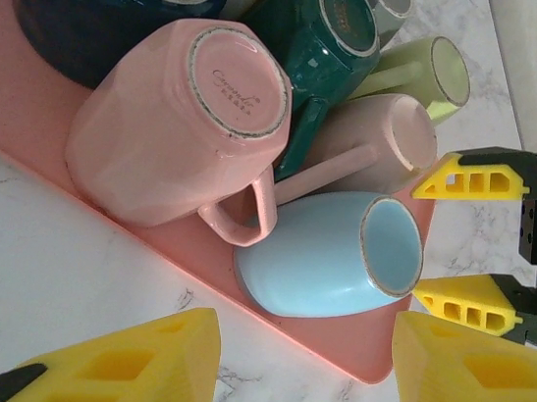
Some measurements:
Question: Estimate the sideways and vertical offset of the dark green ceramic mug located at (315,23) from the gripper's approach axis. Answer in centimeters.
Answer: right: 0.2 cm and up: 6.0 cm

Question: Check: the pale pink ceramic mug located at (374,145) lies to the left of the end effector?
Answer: nope

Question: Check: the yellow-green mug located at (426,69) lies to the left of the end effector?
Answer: nope

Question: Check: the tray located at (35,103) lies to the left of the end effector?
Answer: yep

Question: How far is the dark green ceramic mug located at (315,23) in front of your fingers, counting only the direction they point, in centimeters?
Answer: roughly 14.7 cm

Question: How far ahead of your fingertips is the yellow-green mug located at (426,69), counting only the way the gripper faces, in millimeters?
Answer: roughly 229 mm

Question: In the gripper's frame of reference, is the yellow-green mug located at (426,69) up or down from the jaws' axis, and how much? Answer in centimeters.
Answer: up: 2.5 cm

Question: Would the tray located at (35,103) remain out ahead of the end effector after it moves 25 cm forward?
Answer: nope

